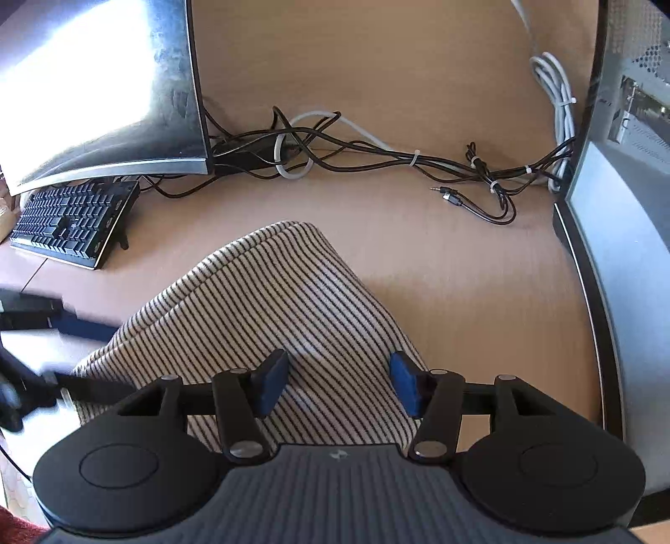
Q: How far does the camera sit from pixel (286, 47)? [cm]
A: Close to 32.2 cm.
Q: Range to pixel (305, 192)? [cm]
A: Roughly 37.3 cm.
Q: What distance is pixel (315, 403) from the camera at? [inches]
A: Maybe 5.1 in.
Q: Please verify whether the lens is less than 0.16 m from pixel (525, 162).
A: nope
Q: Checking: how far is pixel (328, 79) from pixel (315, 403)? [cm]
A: Close to 39.1 cm.
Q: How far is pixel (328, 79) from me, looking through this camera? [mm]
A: Roughly 348 mm.
